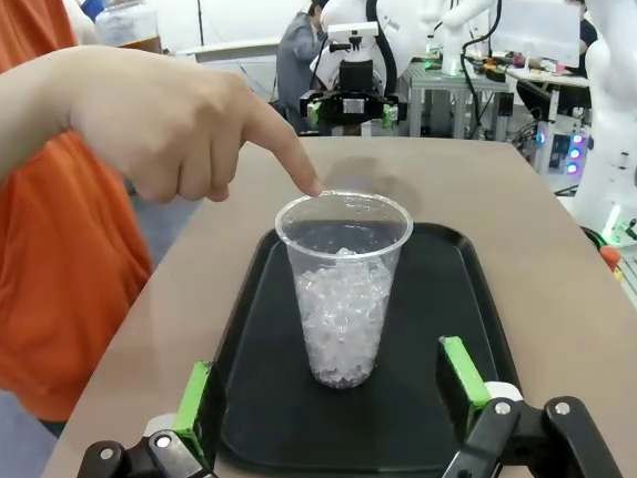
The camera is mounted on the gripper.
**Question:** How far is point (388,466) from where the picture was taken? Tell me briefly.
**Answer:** Around 0.266 m.

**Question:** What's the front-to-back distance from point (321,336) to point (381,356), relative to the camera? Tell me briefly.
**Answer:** Looks like 0.067 m.

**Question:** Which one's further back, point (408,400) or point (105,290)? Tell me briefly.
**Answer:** Point (105,290).

